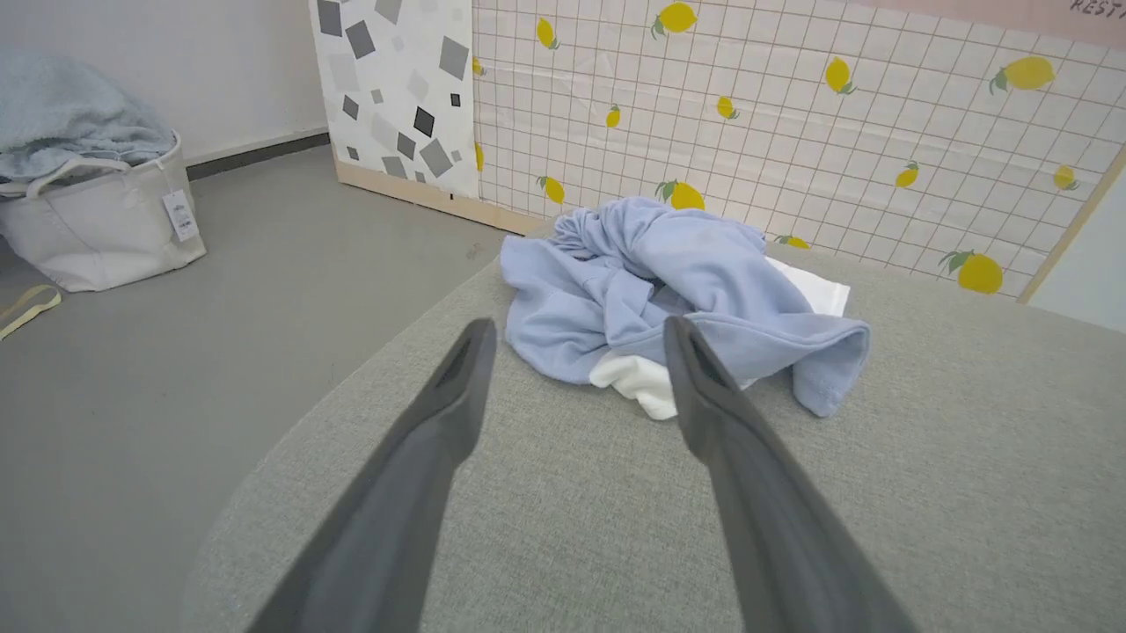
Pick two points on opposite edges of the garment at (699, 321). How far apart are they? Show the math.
Real span ~ 23.6 cm
Endpoints: (501, 267), (864, 366)
Span in pixels = sqrt((864 - 501)**2 + (366 - 267)**2) = 376 px
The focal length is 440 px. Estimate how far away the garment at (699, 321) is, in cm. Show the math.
Distance from the camera = focal length * real span / span in pixels = 440 * 23.6 / 376 = 27.6 cm
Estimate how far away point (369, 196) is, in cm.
130.3
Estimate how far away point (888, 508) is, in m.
0.200
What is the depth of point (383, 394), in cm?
25.8
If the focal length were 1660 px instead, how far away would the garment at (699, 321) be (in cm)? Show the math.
Distance from the camera = focal length * real span / span in pixels = 1660 * 23.6 / 376 = 104.2 cm
